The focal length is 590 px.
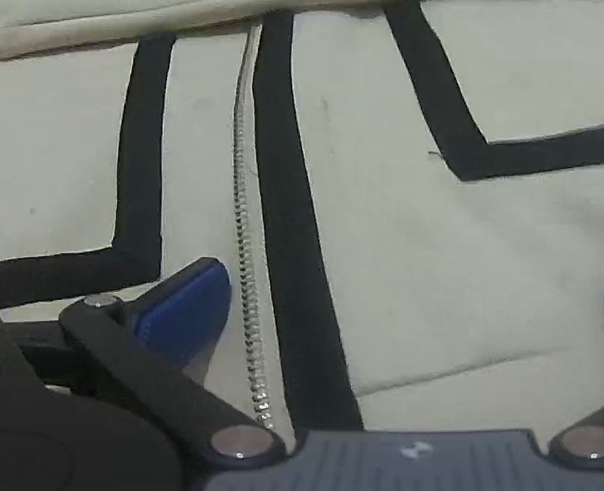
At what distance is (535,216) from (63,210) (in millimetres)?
146

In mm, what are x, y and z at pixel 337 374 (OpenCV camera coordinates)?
(7, 29, 133)

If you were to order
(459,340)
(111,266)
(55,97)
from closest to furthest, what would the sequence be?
(459,340), (111,266), (55,97)

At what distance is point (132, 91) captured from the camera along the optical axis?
0.219 meters

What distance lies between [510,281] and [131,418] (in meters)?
0.107

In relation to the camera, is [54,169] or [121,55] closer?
[54,169]

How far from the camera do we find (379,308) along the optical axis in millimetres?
143

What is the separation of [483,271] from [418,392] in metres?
0.038

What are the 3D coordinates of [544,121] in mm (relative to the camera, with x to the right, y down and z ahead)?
(79, -40, 181)

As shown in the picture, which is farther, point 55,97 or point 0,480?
point 55,97

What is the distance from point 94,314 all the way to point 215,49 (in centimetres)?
16.5

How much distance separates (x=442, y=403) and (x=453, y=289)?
1.23 inches

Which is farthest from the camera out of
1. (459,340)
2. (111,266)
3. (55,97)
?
(55,97)

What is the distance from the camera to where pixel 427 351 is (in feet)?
0.443

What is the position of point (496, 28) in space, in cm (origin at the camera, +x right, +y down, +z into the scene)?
(7.7, -8.6, 21.7)

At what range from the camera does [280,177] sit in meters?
0.173

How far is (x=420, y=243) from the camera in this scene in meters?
0.155

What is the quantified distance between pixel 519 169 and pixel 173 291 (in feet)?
0.355

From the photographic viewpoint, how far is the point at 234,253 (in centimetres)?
16.4

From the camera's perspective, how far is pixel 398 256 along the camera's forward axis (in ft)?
0.501

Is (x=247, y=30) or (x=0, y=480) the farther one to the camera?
(x=247, y=30)

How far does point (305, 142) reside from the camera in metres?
0.182

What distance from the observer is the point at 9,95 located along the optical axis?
0.763 feet
